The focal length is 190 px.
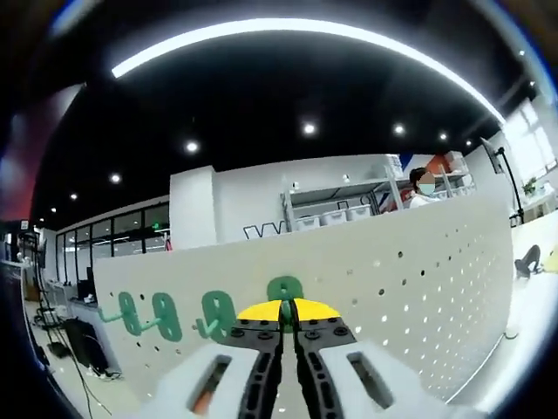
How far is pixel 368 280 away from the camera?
128mm

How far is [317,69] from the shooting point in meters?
1.620

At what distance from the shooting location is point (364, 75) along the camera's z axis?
1685 millimetres

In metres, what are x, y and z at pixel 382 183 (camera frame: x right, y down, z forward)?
(1.396, -0.420, 2.329)

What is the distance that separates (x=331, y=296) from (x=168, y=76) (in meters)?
2.293

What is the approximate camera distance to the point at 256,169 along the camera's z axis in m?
2.812

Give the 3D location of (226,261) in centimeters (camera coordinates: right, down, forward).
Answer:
(-4.2, 3.5, 12.8)

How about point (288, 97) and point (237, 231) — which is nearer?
point (288, 97)

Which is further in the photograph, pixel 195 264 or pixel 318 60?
pixel 318 60

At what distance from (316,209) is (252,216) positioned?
3.093 feet

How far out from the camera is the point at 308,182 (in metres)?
2.812

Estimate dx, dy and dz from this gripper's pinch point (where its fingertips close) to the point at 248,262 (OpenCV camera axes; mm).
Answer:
(-23, -15, 5)

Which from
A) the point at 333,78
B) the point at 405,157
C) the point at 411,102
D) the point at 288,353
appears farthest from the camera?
the point at 405,157

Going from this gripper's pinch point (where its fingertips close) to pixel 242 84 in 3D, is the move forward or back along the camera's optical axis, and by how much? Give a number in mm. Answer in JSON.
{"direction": "forward", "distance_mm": 1559}

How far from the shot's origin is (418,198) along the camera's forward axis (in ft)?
4.058

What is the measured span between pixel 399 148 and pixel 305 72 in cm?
264.4

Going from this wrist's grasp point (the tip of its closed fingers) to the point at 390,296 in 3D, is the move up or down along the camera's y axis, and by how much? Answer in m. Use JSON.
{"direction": "down", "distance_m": 0.019}

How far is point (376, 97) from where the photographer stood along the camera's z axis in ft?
6.652

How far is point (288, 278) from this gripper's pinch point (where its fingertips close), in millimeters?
7

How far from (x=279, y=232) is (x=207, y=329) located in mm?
2479

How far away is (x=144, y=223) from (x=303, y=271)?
13.041 feet

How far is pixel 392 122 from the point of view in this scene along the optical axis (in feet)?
8.180

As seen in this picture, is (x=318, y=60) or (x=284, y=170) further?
(x=284, y=170)

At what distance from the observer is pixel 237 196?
2683mm

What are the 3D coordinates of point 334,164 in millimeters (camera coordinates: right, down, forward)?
(844, -816, 2933)

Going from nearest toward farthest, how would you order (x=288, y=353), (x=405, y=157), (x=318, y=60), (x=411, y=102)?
(x=288, y=353), (x=318, y=60), (x=411, y=102), (x=405, y=157)

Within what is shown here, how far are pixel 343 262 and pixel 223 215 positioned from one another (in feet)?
8.642
